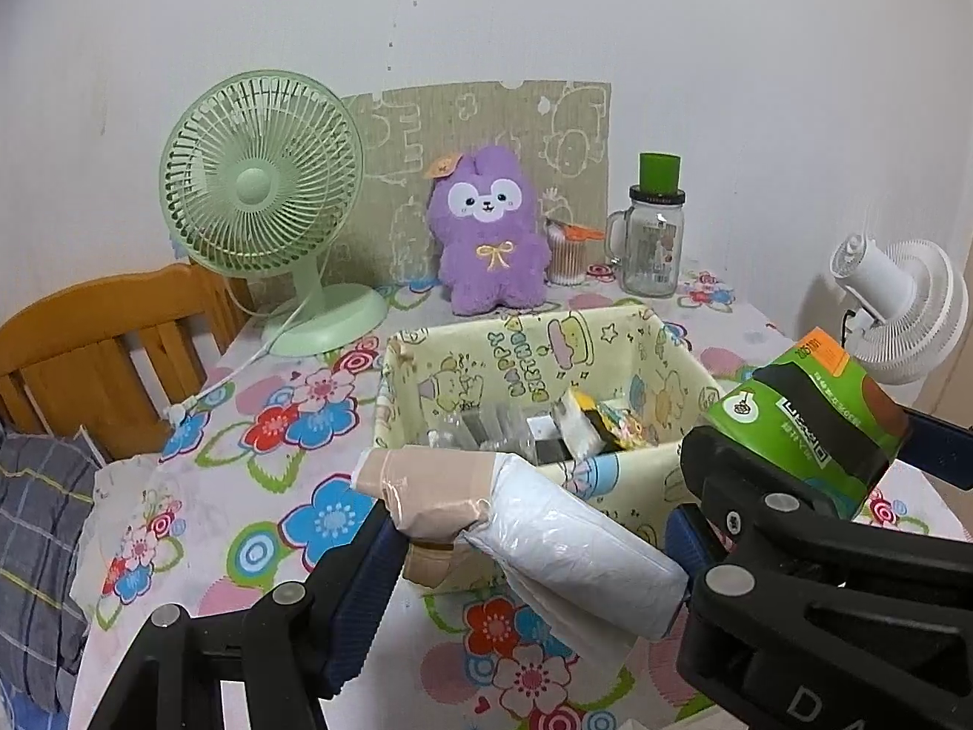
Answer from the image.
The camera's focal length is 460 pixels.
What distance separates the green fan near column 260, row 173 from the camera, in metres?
0.325 m
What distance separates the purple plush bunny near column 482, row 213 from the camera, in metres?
0.517 m
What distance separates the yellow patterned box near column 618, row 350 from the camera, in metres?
0.349 m
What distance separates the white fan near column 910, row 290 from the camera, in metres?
0.584 m
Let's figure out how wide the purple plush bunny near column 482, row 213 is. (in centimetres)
12.0 cm
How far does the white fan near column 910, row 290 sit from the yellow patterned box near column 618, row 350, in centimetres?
65.3 cm
